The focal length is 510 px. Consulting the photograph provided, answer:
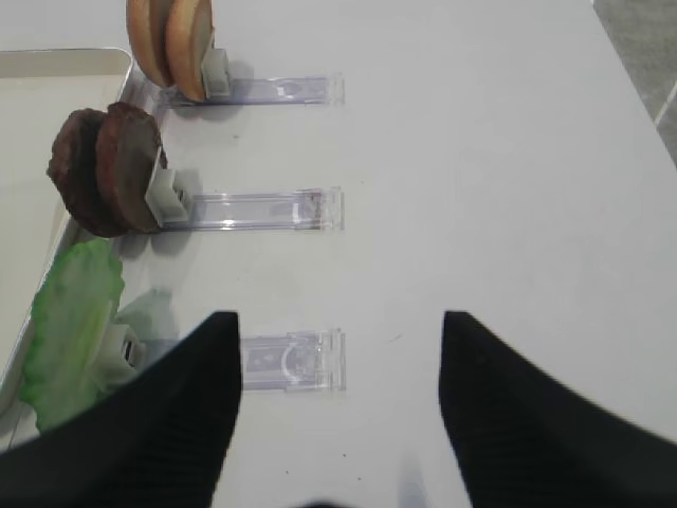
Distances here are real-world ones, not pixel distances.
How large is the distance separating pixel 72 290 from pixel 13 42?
0.419m

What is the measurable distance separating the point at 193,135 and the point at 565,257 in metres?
0.326

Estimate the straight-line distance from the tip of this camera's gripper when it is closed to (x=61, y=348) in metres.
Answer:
0.198

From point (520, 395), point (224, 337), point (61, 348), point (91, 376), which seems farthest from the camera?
point (91, 376)

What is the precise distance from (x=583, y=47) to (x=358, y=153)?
0.272 m

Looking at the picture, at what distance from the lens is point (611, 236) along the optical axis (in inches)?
15.19

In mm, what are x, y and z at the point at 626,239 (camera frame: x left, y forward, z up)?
(-210, 384, -1)

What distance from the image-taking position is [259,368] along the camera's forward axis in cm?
33.1

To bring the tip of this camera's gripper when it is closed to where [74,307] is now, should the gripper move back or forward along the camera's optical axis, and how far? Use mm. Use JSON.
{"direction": "forward", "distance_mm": 151}

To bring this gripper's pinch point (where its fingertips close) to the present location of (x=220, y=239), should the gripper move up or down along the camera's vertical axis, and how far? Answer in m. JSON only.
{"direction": "up", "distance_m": 0.024}

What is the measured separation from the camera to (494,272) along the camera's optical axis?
14.58 inches

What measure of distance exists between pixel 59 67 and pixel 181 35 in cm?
17.5

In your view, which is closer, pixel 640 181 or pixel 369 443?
pixel 369 443

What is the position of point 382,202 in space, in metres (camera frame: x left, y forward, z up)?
(-0.033, 0.413, 0.028)

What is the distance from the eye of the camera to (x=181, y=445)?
8.1 cm

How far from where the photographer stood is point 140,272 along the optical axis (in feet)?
1.241

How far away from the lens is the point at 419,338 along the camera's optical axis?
13.44 inches

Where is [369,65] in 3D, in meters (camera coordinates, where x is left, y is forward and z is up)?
(-0.028, 0.520, 0.174)

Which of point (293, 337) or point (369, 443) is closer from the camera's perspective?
point (369, 443)

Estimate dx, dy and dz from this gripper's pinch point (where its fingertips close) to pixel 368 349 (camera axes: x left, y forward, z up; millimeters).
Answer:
(-18, 215, -48)

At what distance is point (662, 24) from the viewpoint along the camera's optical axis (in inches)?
57.88

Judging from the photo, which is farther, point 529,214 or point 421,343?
point 529,214

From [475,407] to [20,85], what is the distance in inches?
22.22

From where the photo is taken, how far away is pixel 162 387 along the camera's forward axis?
83mm

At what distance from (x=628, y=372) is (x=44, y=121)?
513 millimetres

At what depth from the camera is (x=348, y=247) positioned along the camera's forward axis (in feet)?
1.270

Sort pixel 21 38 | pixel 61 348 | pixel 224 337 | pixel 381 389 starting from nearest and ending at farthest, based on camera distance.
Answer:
pixel 224 337 < pixel 61 348 < pixel 381 389 < pixel 21 38
